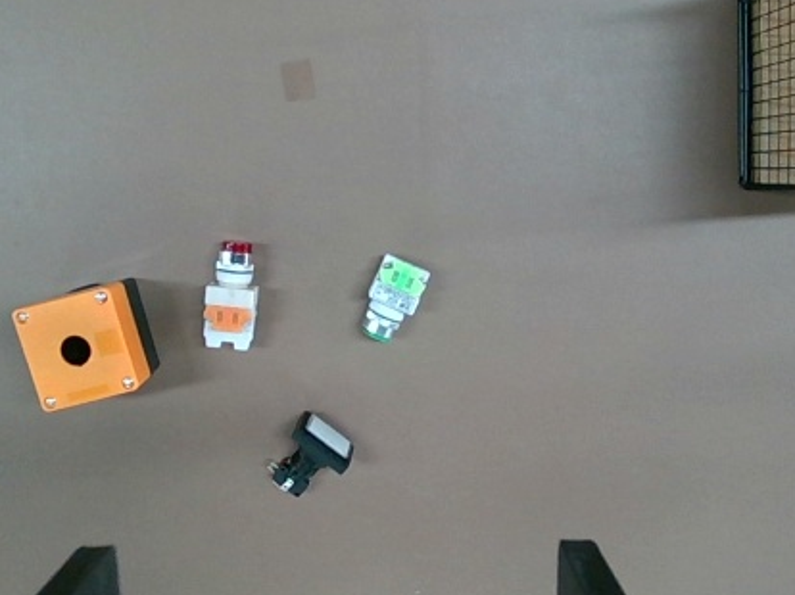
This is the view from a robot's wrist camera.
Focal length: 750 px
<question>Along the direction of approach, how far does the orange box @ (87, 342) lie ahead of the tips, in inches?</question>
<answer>14.2</answer>
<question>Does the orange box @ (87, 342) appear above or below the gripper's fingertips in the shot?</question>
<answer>above</answer>
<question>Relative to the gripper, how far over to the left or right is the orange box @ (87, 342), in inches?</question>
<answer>left by 8.1</answer>
